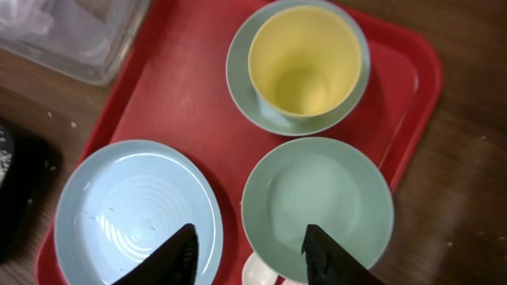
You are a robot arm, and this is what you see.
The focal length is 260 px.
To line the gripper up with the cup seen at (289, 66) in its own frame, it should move 3.5 cm to the right and 3.5 cm up.
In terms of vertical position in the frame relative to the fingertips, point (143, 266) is further down.
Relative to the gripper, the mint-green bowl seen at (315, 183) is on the right.
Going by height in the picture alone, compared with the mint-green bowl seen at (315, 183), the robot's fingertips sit lower.
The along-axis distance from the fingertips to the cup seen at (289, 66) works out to 18.1 cm.
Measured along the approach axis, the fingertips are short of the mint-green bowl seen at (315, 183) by 14.0 cm.
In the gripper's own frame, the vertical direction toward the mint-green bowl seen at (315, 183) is down.
